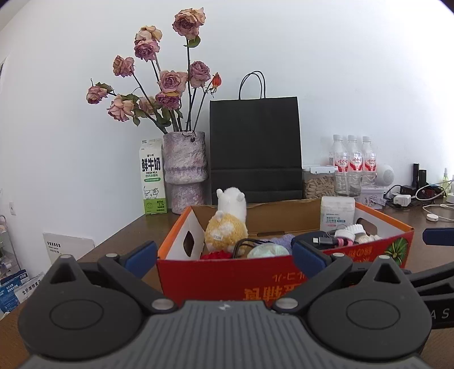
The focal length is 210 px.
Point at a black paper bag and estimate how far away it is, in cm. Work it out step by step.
Location: (254, 136)
Endpoints: (210, 139), (299, 135)
Apparent span = √((299 - 210)² + (139 - 135)²) = 89 px
Physical span ≈ 24.5 cm
Depth = focal length × physical span / apparent span = 210 × 24.5 / 89 = 57.8 cm
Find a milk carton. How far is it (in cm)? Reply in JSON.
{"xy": [153, 190], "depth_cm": 62.2}
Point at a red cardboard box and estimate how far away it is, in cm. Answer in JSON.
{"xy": [186, 277], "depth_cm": 19.7}
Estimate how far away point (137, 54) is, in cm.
40.5
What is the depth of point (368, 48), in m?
0.556
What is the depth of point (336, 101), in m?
0.614
